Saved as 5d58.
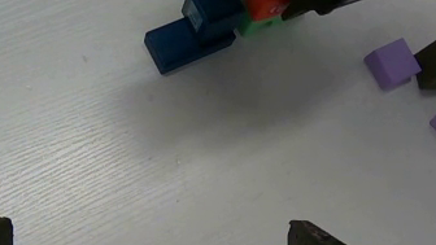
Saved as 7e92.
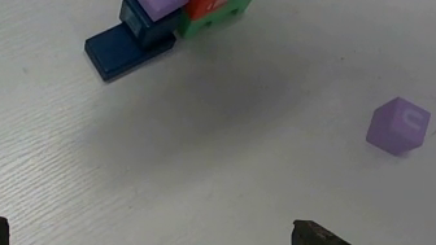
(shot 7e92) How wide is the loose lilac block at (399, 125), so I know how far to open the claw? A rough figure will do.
4cm
